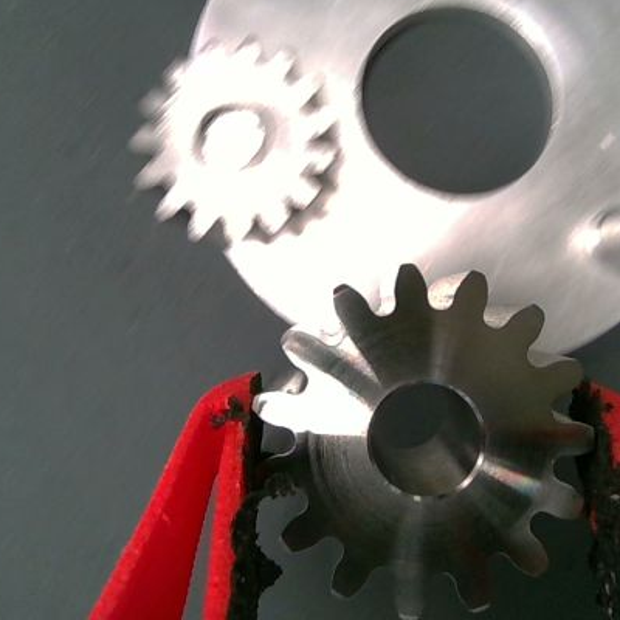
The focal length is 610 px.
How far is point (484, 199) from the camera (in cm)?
15.4
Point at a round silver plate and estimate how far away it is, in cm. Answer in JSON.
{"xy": [616, 19], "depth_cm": 15.4}
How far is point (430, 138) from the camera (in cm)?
16.0
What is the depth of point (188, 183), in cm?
14.5
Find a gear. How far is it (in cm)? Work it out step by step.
Pixel: (430, 433)
Edge pixels: (283, 472), (556, 412)
Size in pixels = sqrt((556 - 283)**2 + (472 - 412)**2) = 280 px
Actual size ~ 3.7 cm
Depth = focal length * actual size / size in pixels = 610 * 3.7 / 280 = 8.1 cm
